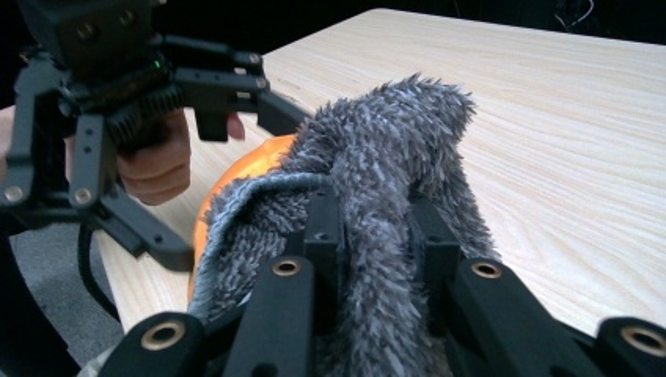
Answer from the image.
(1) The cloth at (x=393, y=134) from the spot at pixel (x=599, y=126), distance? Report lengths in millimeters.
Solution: The distance separating the cloth at (x=393, y=134) and the spot at pixel (x=599, y=126) is roughly 314 mm.
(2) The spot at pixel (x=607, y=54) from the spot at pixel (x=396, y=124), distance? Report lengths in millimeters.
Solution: The distance separating the spot at pixel (x=607, y=54) and the spot at pixel (x=396, y=124) is roughly 460 mm.
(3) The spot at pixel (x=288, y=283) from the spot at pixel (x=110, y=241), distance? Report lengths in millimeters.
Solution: The distance separating the spot at pixel (x=288, y=283) and the spot at pixel (x=110, y=241) is roughly 305 mm.
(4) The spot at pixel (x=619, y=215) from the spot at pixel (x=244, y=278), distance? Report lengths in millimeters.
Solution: The distance separating the spot at pixel (x=619, y=215) and the spot at pixel (x=244, y=278) is roughly 261 mm.
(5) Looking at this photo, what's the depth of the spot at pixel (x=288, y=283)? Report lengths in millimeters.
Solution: Judging by eye, the spot at pixel (x=288, y=283) is 65 mm from the camera.
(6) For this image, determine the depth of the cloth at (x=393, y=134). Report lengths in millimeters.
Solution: The depth at the cloth at (x=393, y=134) is 91 mm.
